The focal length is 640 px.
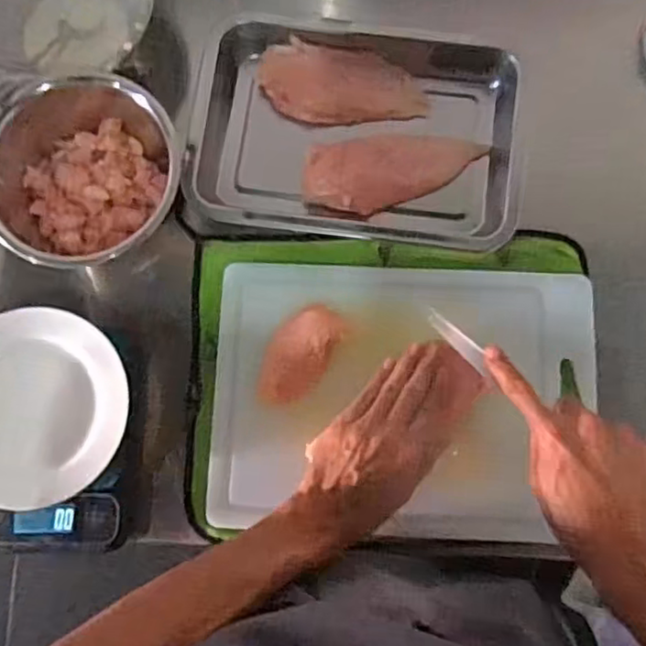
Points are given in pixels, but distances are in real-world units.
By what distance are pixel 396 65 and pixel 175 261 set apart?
32.2cm

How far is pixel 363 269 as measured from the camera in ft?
2.026

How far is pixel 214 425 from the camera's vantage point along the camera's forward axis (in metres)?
0.583

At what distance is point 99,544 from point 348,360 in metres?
0.272

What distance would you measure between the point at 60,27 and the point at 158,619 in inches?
22.15

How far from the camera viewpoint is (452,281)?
2.008 ft

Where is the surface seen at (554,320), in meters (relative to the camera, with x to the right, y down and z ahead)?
(0.214, -0.003, 0.588)

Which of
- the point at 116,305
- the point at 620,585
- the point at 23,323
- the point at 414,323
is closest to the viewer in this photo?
the point at 620,585

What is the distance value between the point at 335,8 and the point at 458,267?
40.7cm

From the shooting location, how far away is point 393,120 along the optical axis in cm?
64.1

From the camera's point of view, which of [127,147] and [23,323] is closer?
[23,323]

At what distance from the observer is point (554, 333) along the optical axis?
23.13 inches

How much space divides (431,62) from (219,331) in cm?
33.6

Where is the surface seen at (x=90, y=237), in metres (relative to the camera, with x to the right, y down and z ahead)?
(-0.219, -0.080, 0.604)

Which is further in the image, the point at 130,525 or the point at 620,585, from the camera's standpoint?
the point at 130,525

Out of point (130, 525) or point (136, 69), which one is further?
point (136, 69)

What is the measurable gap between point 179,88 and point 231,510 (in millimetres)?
478

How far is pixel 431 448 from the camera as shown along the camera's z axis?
1.752ft

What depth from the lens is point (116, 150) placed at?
62.0cm

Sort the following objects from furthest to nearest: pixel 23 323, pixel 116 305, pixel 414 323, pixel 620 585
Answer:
pixel 116 305
pixel 414 323
pixel 23 323
pixel 620 585

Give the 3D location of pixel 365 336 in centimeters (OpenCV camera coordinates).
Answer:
(4.0, 1.3, 60.8)

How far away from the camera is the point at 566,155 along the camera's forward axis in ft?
2.642

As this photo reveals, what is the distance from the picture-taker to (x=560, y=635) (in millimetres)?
477
